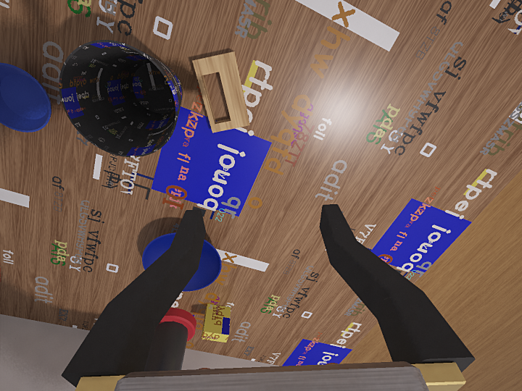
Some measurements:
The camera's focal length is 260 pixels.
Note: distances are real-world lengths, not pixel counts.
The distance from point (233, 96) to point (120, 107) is 127 millimeters.
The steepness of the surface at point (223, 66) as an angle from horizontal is 0°.
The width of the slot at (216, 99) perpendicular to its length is 21 millimeters.
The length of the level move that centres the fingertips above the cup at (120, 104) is 124 millimeters.
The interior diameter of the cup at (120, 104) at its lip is 93 millimeters.
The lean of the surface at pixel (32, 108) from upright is 90°.
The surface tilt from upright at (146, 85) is 90°.
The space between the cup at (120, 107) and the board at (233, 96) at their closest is 20 millimeters.
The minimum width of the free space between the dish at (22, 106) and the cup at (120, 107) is 84 millimeters.
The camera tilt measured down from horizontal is 61°.
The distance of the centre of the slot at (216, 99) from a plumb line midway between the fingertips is 55 millimeters.
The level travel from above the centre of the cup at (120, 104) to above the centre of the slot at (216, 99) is 73 millimeters.
